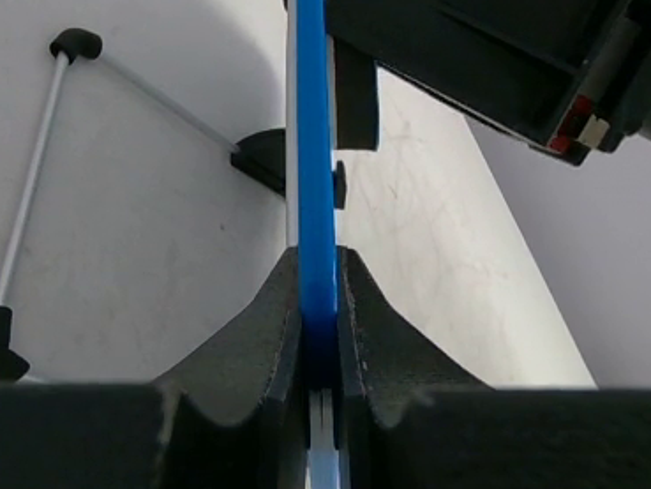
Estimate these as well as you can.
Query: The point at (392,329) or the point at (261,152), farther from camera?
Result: the point at (261,152)
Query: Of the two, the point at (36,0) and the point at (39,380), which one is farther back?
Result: the point at (36,0)
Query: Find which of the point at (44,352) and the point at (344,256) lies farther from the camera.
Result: the point at (44,352)
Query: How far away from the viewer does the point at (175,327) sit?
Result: 28.8cm
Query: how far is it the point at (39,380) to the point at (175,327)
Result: 6.8cm
